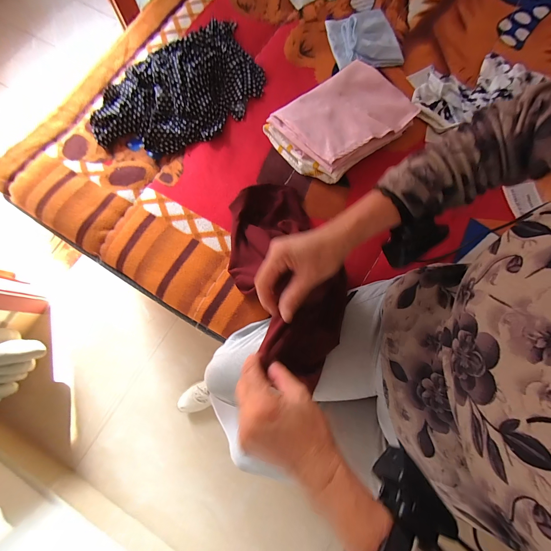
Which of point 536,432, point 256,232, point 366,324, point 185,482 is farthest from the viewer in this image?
point 185,482

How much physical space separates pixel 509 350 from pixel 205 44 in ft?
2.337

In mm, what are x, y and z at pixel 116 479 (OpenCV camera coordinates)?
(-494, 630, 818)

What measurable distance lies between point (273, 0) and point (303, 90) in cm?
25.8

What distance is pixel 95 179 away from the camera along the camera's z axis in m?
0.528

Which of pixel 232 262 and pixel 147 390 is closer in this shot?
pixel 232 262

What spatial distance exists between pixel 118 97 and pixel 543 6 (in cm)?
102.6

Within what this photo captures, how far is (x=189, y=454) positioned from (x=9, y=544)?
420 mm

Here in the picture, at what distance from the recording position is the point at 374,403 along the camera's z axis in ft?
1.318

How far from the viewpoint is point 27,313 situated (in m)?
0.894

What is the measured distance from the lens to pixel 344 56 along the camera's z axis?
0.589 meters

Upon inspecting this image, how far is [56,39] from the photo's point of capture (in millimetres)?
1173

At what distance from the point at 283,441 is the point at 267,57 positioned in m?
0.717

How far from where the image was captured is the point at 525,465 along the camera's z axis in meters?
0.161

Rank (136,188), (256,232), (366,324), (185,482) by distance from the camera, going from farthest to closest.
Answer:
(185,482) → (136,188) → (256,232) → (366,324)

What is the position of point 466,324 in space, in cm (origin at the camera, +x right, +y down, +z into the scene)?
(15.9, 4.1, 22.0)

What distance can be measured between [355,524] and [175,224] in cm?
49.3

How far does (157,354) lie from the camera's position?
3.006ft

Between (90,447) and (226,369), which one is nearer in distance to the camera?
(226,369)

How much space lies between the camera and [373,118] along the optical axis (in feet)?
1.692

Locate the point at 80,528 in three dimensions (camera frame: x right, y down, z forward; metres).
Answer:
(-0.524, 0.680, 0.710)

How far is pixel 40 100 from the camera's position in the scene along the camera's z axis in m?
1.238
